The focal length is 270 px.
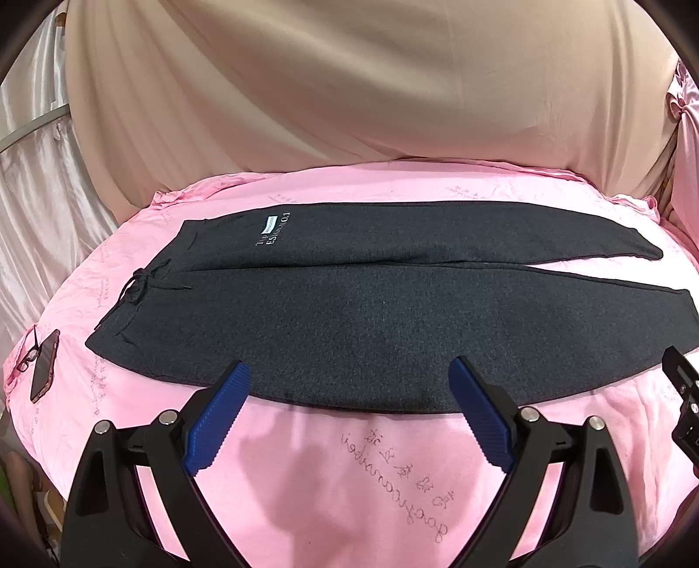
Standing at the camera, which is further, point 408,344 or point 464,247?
point 464,247

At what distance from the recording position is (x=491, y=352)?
0.204m

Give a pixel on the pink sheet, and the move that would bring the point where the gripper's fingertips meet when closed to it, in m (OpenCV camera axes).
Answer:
[350,472], offset (0.001, 0.088, 0.015)

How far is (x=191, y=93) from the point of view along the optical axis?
37.3 centimetres

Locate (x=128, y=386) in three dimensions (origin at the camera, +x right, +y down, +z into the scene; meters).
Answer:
(-0.232, 0.108, 0.199)

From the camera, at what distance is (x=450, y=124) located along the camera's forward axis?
390mm

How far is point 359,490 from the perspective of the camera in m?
0.136

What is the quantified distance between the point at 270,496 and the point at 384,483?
0.249ft

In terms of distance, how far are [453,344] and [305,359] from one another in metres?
0.126

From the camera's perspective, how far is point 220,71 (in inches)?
13.31

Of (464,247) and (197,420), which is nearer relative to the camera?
(197,420)

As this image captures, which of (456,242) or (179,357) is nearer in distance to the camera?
(179,357)

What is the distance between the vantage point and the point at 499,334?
216mm

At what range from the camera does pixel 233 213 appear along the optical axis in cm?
43.5

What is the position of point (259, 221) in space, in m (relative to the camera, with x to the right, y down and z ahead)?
(-0.138, -0.096, 0.394)

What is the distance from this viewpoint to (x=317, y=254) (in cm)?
30.7

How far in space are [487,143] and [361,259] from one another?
36.3 cm

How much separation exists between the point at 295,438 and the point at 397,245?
0.226m
